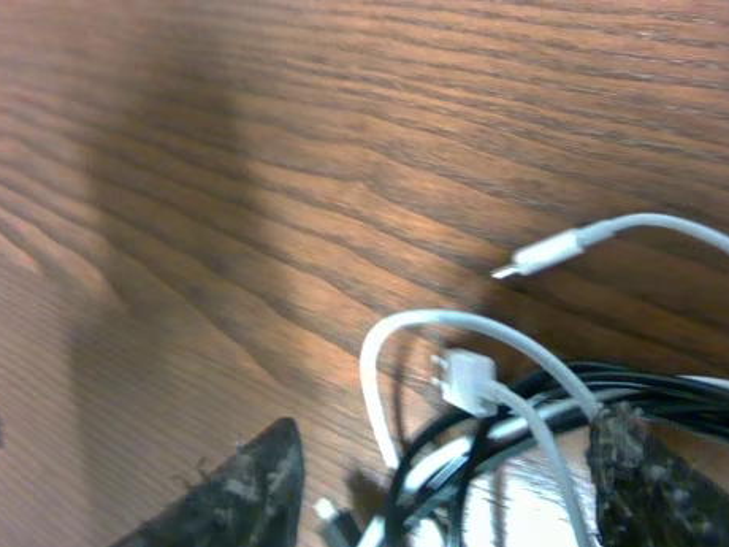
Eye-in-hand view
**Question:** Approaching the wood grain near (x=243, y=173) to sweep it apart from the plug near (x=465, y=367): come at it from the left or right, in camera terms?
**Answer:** right

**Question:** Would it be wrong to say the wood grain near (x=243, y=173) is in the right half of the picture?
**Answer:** yes

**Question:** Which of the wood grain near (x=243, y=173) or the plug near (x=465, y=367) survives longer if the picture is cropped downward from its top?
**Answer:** the plug

